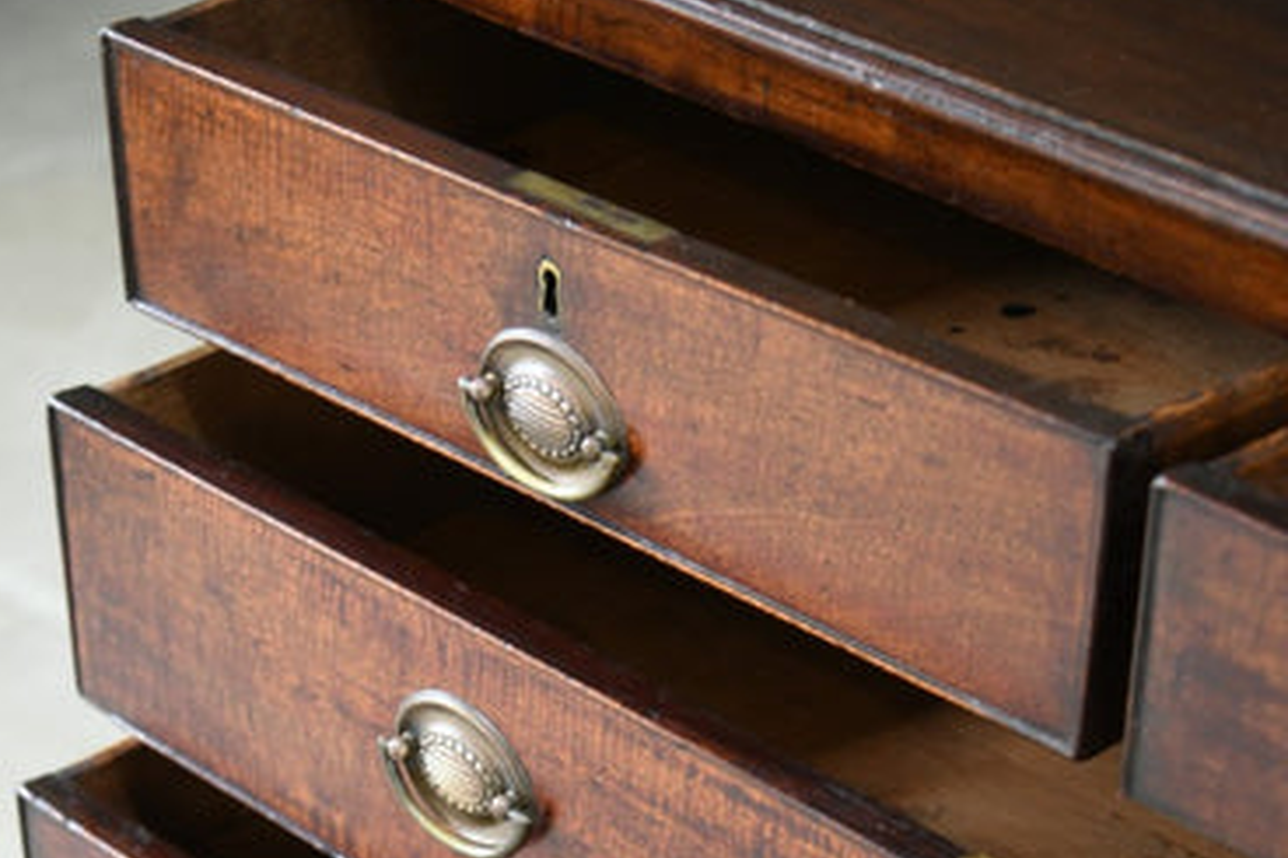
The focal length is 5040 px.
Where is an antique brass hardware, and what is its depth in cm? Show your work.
Location: (544, 414)
Endpoints: (488, 344), (603, 488)
Size in the image = √((603 − 488)² + (488 − 344)²) = 184 px
True size ≈ 7.4 cm
Depth = focal length × true size ÷ size in the image = 5040 × 7.4 ÷ 184 = 202.7 cm
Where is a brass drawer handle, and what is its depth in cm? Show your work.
Location: (460, 775)
Endpoints: (400, 705), (516, 849)
Size in the image = √((516 − 400)² + (849 − 705)²) = 185 px
True size ≈ 7.8 cm
Depth = focal length × true size ÷ size in the image = 5040 × 7.8 ÷ 185 = 212.5 cm
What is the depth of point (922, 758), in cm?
220.5
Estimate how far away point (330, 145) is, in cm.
204.7
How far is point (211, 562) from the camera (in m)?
2.219
